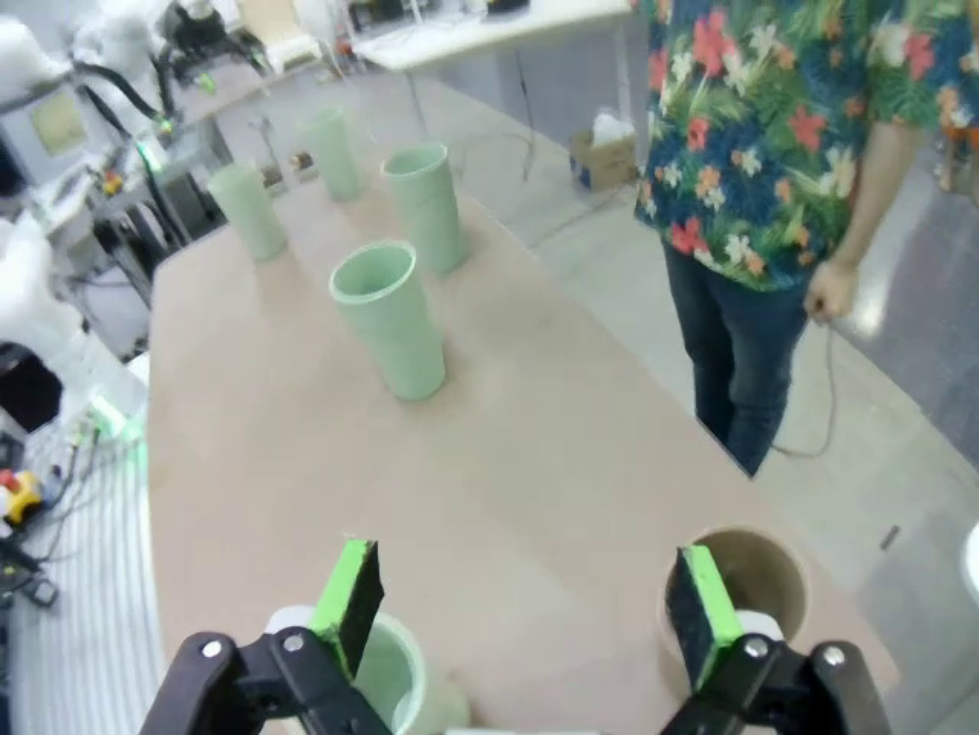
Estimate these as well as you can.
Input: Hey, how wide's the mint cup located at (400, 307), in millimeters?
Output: 74 millimeters
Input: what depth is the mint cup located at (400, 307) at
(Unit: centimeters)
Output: 50.7 centimeters
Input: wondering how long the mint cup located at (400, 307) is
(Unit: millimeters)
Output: 172 millimeters
